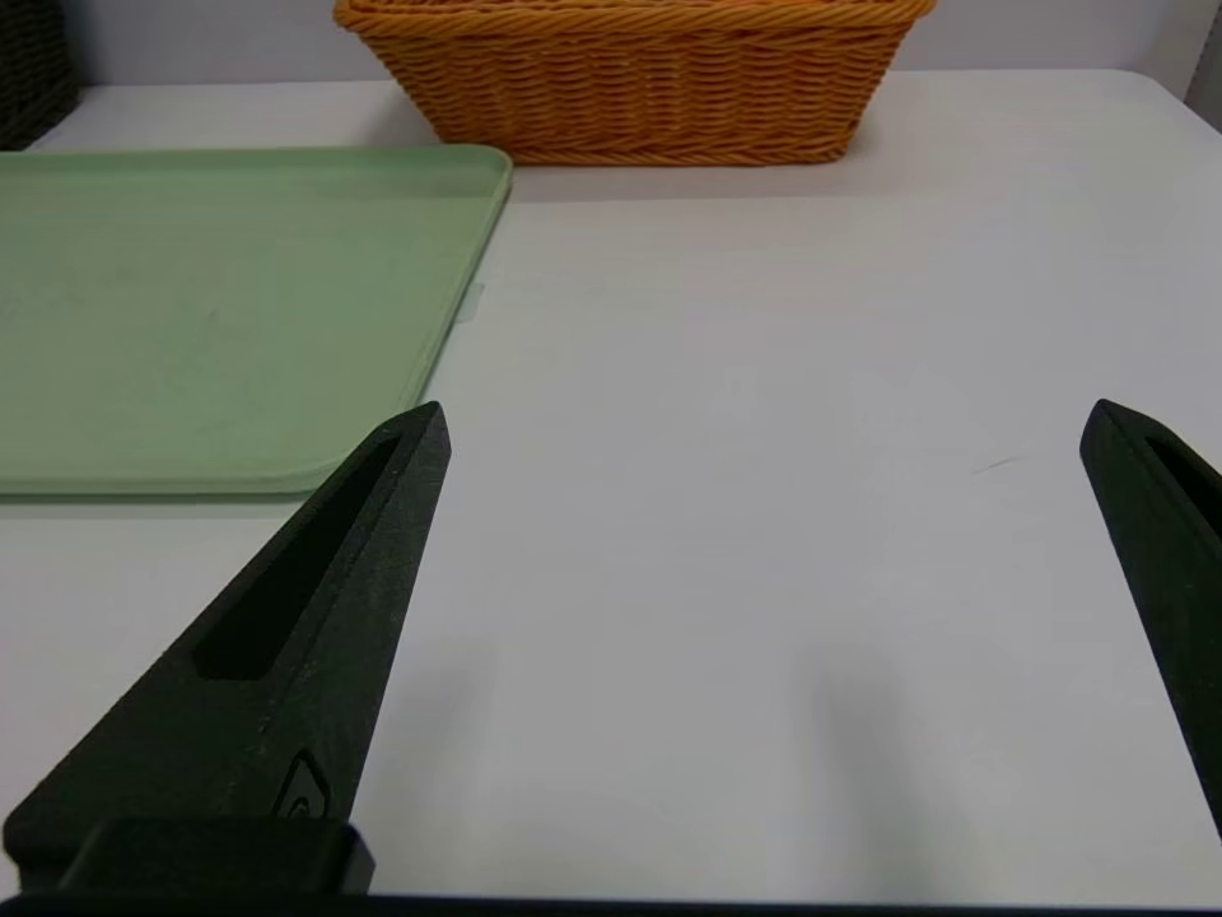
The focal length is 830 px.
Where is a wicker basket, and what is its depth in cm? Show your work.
Pixel: (563, 80)
Edge pixels: (399, 82), (878, 82)
Apparent span = 878 - 399 = 479 px
Actual span: about 24.2 cm
Distance from the camera = focal length * actual span / apparent span = 830 * 24.2 / 479 = 41.9 cm
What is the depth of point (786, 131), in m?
0.434
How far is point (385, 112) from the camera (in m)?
0.525
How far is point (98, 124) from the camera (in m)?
0.525
